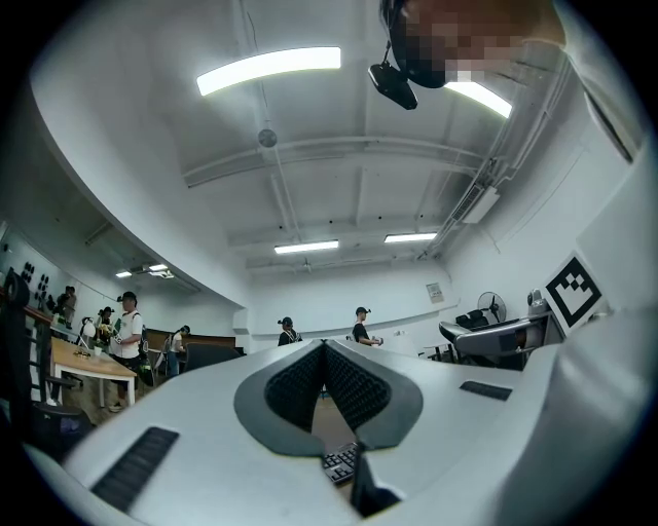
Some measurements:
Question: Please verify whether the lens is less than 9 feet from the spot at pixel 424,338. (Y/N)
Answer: N

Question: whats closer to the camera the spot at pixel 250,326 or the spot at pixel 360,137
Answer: the spot at pixel 360,137

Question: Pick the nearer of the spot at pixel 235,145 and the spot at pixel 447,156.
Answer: the spot at pixel 235,145

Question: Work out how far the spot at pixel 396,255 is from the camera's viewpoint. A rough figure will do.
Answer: about 14 feet

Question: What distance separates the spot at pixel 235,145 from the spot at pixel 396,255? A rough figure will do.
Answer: about 14 feet

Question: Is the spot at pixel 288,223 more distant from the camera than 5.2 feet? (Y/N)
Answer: Y

